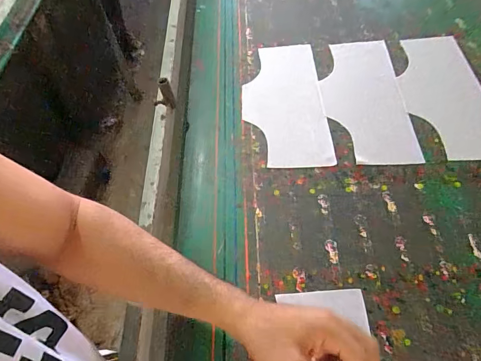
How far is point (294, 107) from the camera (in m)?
0.66
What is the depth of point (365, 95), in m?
0.65
